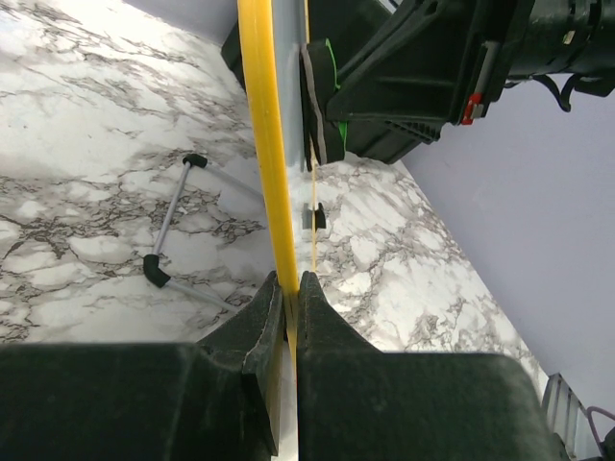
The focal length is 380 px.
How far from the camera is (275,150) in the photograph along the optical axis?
0.093 metres

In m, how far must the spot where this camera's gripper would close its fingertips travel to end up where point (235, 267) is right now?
0.192

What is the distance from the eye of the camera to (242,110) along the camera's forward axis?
0.500 m

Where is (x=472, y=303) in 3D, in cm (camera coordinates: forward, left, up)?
(67.1, -29.1, -12.3)

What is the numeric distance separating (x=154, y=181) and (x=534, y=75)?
0.997ft

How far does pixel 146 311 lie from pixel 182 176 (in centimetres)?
14.1

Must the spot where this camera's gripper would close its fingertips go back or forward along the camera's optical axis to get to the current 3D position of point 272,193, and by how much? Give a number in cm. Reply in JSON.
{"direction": "back", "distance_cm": 4.9}

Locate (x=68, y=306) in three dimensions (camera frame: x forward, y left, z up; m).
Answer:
(0.221, 0.143, -0.043)

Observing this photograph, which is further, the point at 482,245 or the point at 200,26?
the point at 482,245

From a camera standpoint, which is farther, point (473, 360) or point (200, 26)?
point (200, 26)

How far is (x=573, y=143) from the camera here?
694 millimetres

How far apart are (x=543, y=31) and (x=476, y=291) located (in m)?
0.590

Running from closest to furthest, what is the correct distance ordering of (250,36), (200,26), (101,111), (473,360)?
(473,360) < (250,36) < (101,111) < (200,26)

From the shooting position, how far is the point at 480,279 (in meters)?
0.782

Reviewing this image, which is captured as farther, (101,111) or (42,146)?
(101,111)

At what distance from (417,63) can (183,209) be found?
21.9 cm

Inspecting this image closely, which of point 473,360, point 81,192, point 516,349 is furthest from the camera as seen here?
point 516,349

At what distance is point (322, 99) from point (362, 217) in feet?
1.149

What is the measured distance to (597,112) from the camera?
668 millimetres

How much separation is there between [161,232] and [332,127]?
15.7 cm

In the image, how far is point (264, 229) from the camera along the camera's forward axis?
15.35 inches

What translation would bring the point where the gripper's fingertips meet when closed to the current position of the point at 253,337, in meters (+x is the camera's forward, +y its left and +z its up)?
(-0.065, 0.006, -0.004)

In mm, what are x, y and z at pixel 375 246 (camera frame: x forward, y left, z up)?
(541, -94, -16)

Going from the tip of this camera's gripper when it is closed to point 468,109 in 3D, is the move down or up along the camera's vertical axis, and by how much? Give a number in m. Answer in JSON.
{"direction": "up", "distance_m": 0.096}

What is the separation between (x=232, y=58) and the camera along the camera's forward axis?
0.534 meters

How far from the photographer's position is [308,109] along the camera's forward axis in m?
0.231

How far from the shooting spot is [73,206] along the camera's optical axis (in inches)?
10.18
